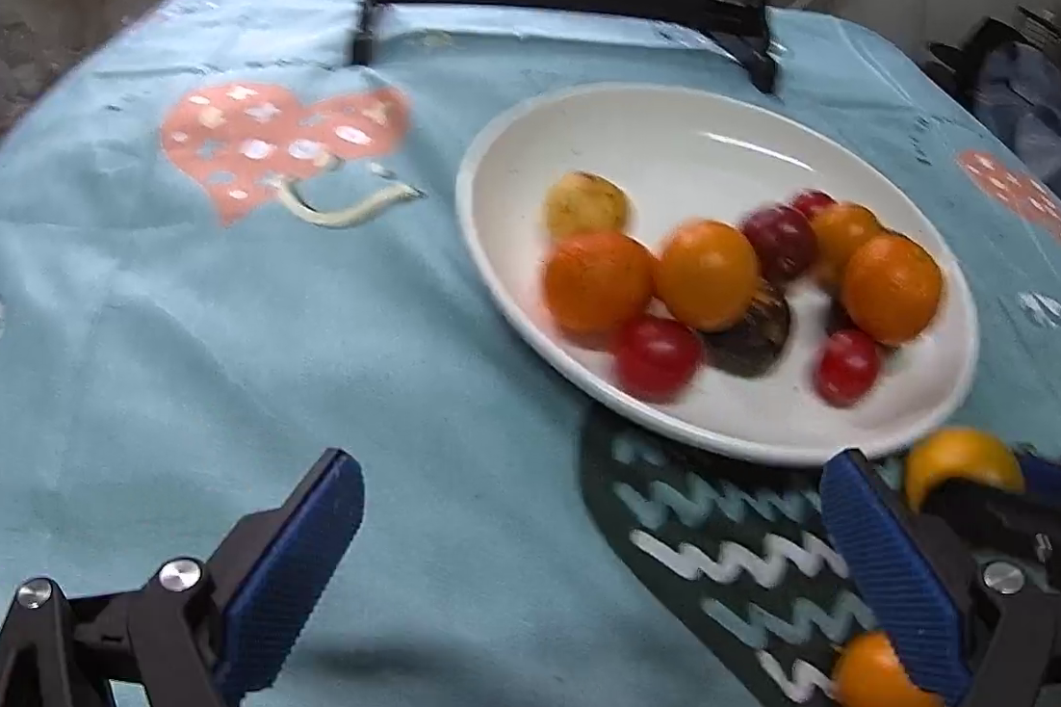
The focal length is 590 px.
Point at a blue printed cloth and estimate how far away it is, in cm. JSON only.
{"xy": [95, 373], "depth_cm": 17.2}
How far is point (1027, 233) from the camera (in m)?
0.380
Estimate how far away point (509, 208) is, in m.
0.273
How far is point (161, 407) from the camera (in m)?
0.173
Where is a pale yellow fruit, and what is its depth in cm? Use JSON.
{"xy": [582, 203], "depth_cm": 24.8}
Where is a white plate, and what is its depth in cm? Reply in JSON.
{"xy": [688, 155], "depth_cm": 34.7}
